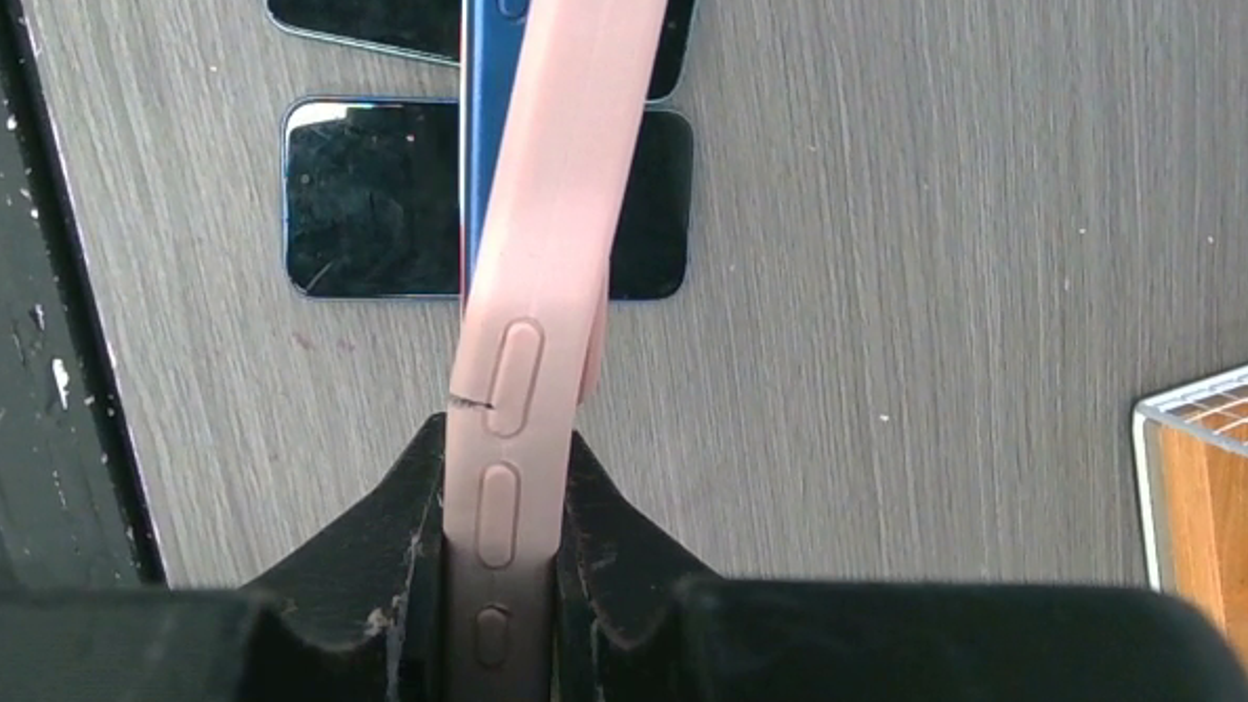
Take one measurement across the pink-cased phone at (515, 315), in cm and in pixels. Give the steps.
True span: about 1.3 cm
Edges: (464, 307), (601, 329)
Span in pixels = sqrt((601 - 464)^2 + (329 - 307)^2) = 139 px
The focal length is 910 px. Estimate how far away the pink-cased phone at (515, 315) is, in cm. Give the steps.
Distance from the camera = focal length * true span / span in pixels = 910 * 1.3 / 139 = 8.5 cm
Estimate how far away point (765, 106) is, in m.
0.338
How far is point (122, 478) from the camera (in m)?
0.342
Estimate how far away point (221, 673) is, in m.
0.037
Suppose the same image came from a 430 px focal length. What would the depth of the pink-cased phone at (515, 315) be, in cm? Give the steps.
Distance from the camera = focal length * true span / span in pixels = 430 * 1.3 / 139 = 4.0 cm
